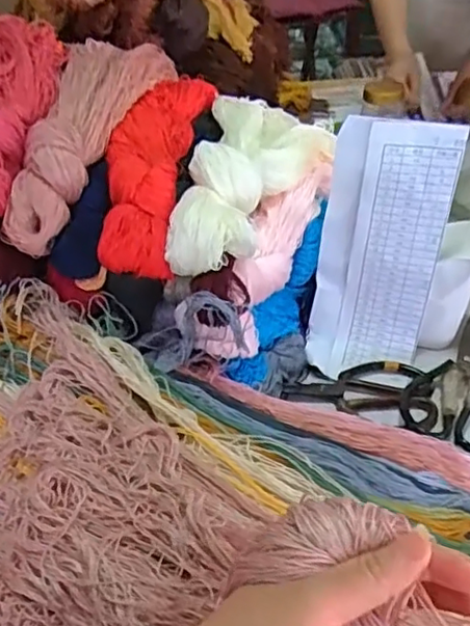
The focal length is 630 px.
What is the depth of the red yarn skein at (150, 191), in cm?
68.5
